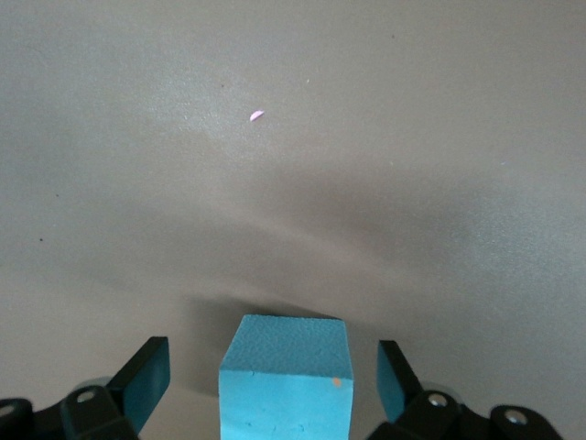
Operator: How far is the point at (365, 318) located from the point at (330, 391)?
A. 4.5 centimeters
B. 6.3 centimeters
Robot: B. 6.3 centimeters
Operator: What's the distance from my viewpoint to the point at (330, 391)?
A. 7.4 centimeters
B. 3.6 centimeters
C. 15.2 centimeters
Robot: C. 15.2 centimeters
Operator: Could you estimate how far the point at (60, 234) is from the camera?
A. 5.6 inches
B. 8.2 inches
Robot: B. 8.2 inches
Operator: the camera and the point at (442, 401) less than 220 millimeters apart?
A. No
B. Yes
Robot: B. Yes
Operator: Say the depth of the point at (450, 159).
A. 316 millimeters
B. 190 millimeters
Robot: B. 190 millimeters
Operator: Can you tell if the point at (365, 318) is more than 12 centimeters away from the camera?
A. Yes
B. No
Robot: A. Yes
